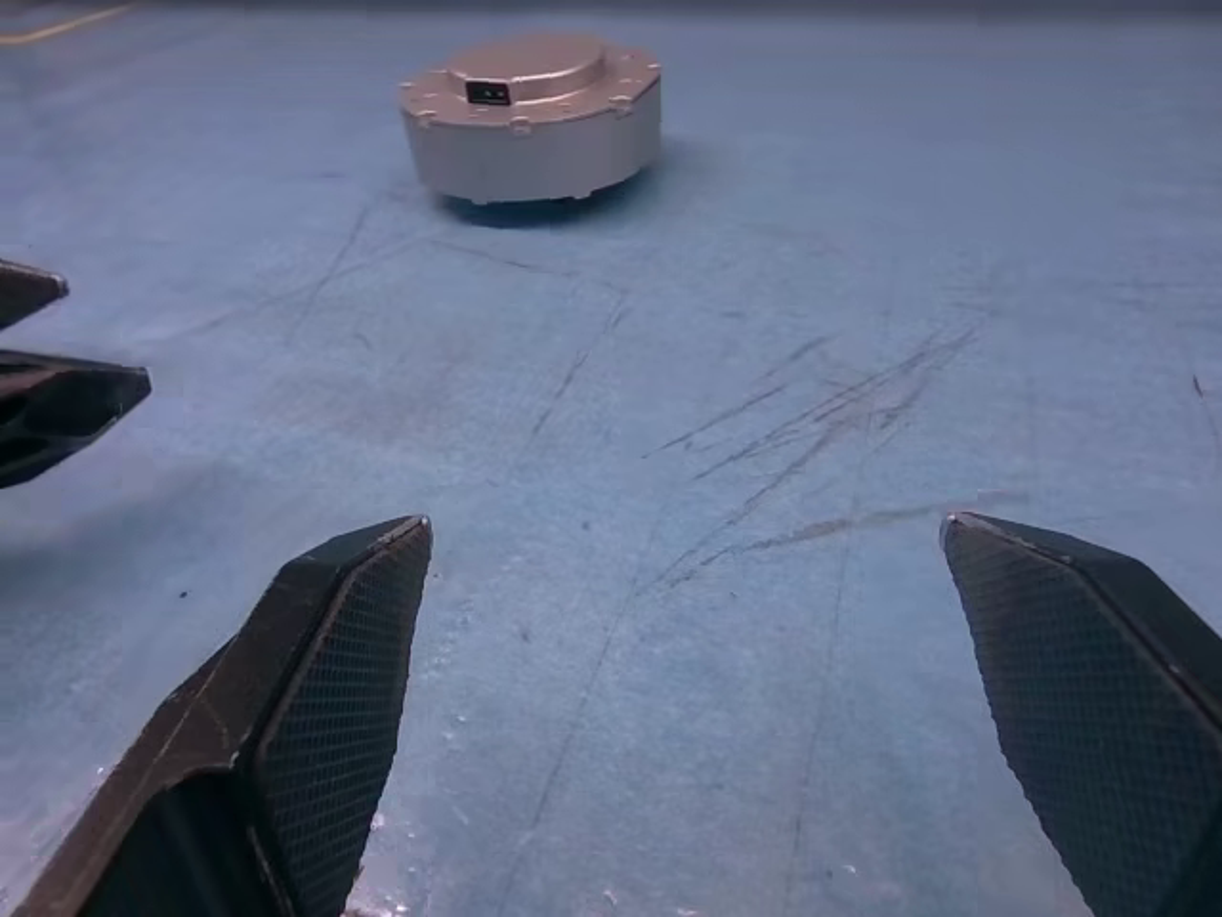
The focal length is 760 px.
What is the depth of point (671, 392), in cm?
19.6
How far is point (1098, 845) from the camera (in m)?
0.071
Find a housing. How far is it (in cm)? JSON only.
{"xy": [529, 144], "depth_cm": 25.3}
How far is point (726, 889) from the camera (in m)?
0.110
